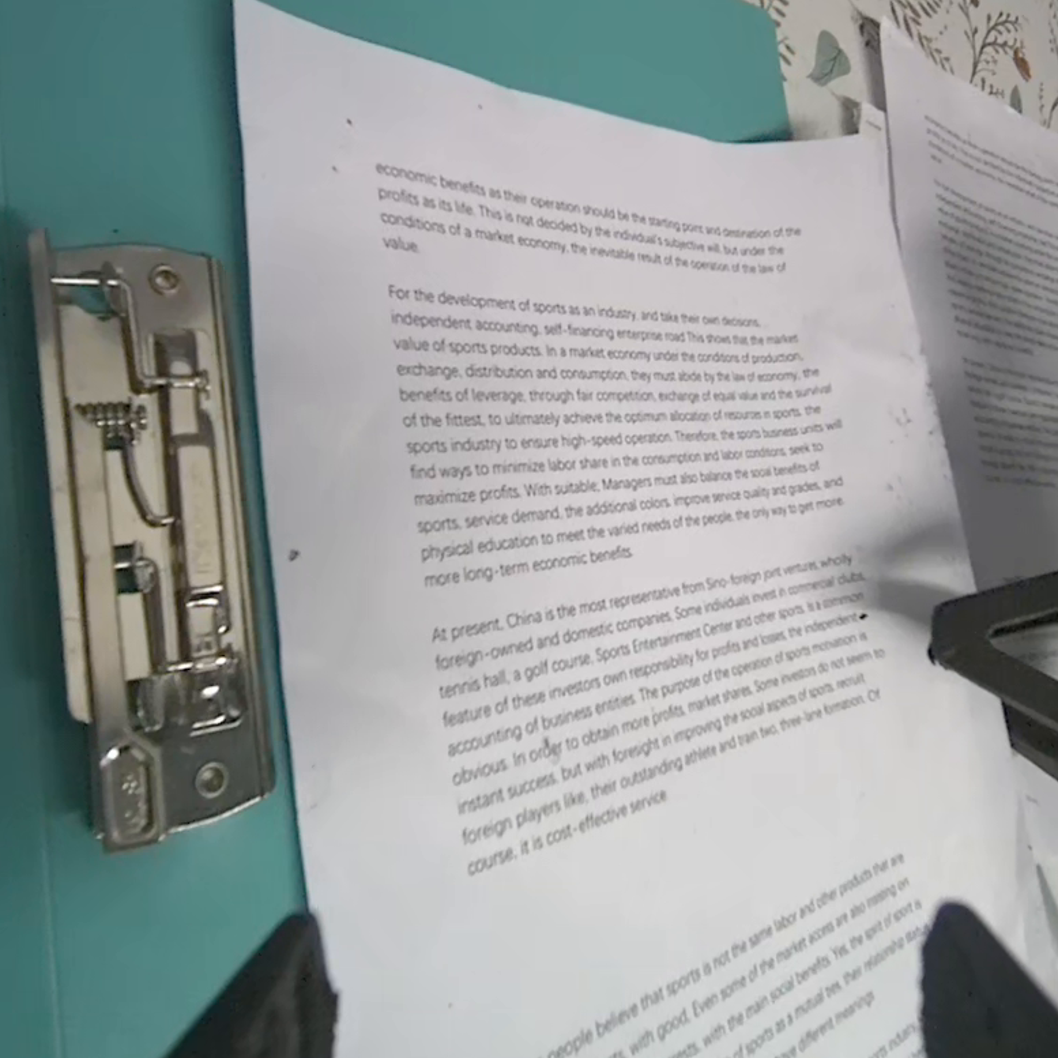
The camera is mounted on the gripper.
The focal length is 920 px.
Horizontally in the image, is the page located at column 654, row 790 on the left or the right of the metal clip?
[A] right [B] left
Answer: [A] right
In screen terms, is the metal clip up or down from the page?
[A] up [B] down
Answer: [A] up
